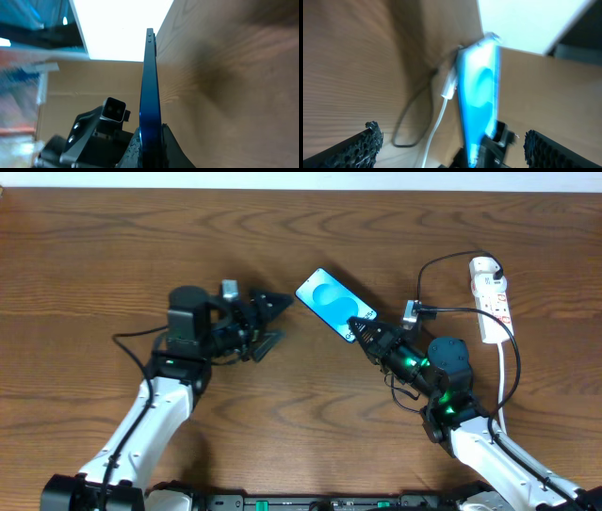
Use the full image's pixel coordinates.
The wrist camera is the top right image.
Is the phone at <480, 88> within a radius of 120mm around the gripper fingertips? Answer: Yes.
